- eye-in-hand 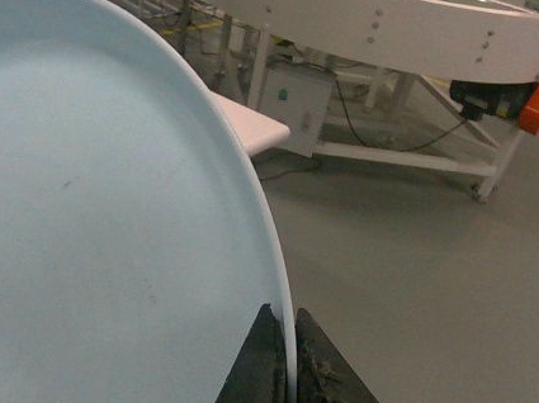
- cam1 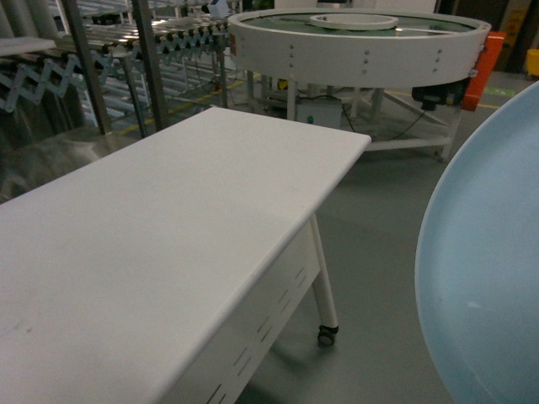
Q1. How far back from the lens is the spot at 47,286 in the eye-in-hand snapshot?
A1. 12.6 centimetres

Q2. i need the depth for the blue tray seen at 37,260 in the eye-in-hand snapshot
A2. 12.9 centimetres

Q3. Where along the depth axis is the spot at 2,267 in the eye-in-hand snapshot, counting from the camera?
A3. 13.1 centimetres

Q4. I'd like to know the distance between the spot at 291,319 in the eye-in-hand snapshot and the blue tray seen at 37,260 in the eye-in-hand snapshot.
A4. 7.6 centimetres

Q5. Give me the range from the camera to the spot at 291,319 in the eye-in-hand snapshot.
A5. 8.9 centimetres

